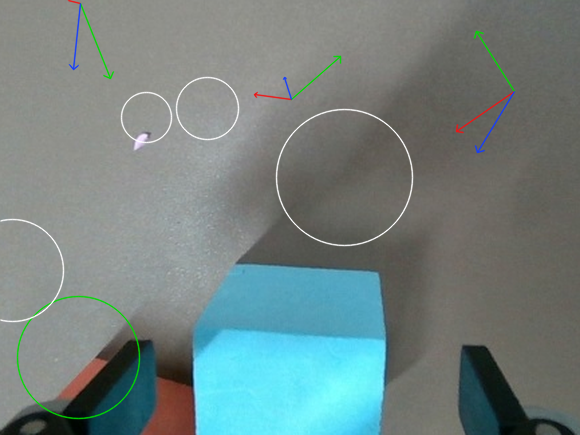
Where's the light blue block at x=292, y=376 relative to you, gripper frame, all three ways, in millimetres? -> 5 left, then 2 down, then 0 back
